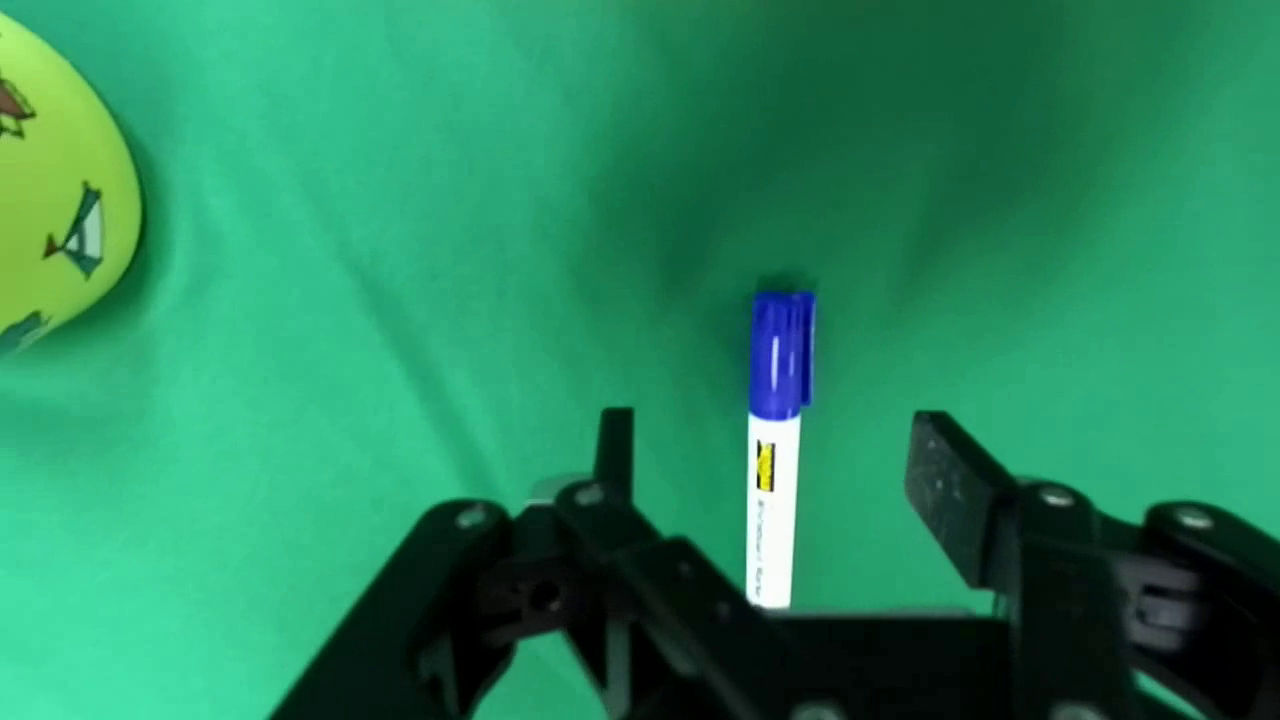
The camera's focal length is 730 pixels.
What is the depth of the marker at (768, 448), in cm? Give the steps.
Physical size ~ 1.6 cm
Endpoints: (747, 448), (799, 450)
Size in the image = sqrt((799 - 747)**2 + (450 - 448)**2) = 52 px
Distance = focal length * physical size / size in the image = 730 * 1.6 / 52 = 22.5 cm
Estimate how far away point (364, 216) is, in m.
0.202
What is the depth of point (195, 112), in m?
0.187
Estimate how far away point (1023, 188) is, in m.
0.212
